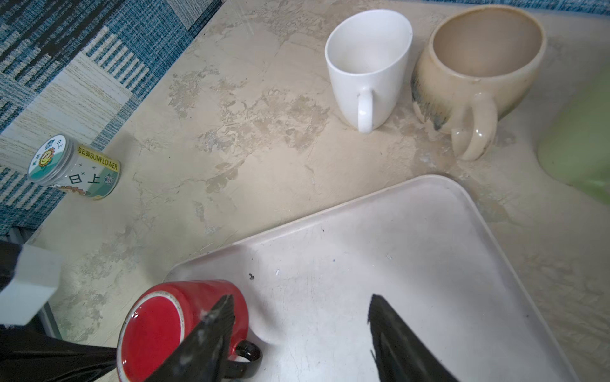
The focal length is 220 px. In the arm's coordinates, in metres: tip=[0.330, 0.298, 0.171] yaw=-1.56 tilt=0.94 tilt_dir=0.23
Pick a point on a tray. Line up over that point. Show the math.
Tray: at (405, 244)
Spot straight below the gripper: (340, 302)
Gap right in the picture ≈ 0.073 m
Gap up in the picture ≈ 0.051 m
Picture right, in the arm's axes = (cos(yaw), sin(yaw)) = (cos(-1.56), sin(-1.56)) = (0.011, -1.000)
Picture up, in the arm's axes = (-sin(yaw), cos(yaw)) = (1.000, 0.011)
Move = gap right × picture right + gap up × picture up = 0.073 × (0.011, -1.000) + 0.051 × (1.000, 0.011) = (0.052, -0.072) m
New position = tip + move = (0.330, 0.298) + (0.052, -0.072) = (0.382, 0.226) m
Length of the move = √(0.052² + (-0.072)²) = 0.089 m
Lined up before moving (within 0.02 m)? 0.089 ≥ 0.02, so no
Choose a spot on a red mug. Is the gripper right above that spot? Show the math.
Red mug: at (170, 308)
Spot straight below the gripper: (340, 302)
Gap right in the picture ≈ -0.136 m
Gap up in the picture ≈ -0.003 m
Picture right, in the arm's axes = (cos(yaw), sin(yaw)) = (cos(-1.56), sin(-1.56)) = (0.011, -1.000)
Picture up, in the arm's axes = (-sin(yaw), cos(yaw)) = (1.000, 0.011)
Move = gap right × picture right + gap up × picture up = -0.136 × (0.011, -1.000) + (-0.003) × (1.000, 0.011) = (-0.004, 0.136) m
New position = tip + move = (0.330, 0.298) + (-0.004, 0.136) = (0.326, 0.434) m
Length of the move = √((-0.004)² + 0.136²) = 0.136 m
Lined up (within 0.02 m)? 0.136 ≥ 0.02, so no
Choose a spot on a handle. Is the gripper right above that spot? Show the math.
Handle: at (365, 97)
Spot straight below the gripper: (340, 302)
Gap right in the picture ≈ 0.048 m
Gap up in the picture ≈ 0.161 m
Picture right, in the arm's axes = (cos(yaw), sin(yaw)) = (cos(-1.56), sin(-1.56)) = (0.011, -1.000)
Picture up, in the arm's axes = (-sin(yaw), cos(yaw)) = (1.000, 0.011)
Move = gap right × picture right + gap up × picture up = 0.048 × (0.011, -1.000) + 0.161 × (1.000, 0.011) = (0.162, -0.046) m
New position = tip + move = (0.330, 0.298) + (0.162, -0.046) = (0.492, 0.252) m
Length of the move = √(0.162² + (-0.046)²) = 0.168 m
Lined up (within 0.02 m)? 0.168 ≥ 0.02, so no
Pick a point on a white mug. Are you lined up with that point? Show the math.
White mug: at (369, 41)
Spot straight below the gripper: (340, 302)
Gap right in the picture ≈ 0.063 m
Gap up in the picture ≈ 0.245 m
Picture right, in the arm's axes = (cos(yaw), sin(yaw)) = (cos(-1.56), sin(-1.56)) = (0.011, -1.000)
Picture up, in the arm's axes = (-sin(yaw), cos(yaw)) = (1.000, 0.011)
Move = gap right × picture right + gap up × picture up = 0.063 × (0.011, -1.000) + 0.245 × (1.000, 0.011) = (0.246, -0.060) m
New position = tip + move = (0.330, 0.298) + (0.246, -0.060) = (0.576, 0.238) m
Length of the move = √(0.246² + (-0.060)²) = 0.253 m
Lined up (within 0.02 m)? 0.253 ≥ 0.02, so no
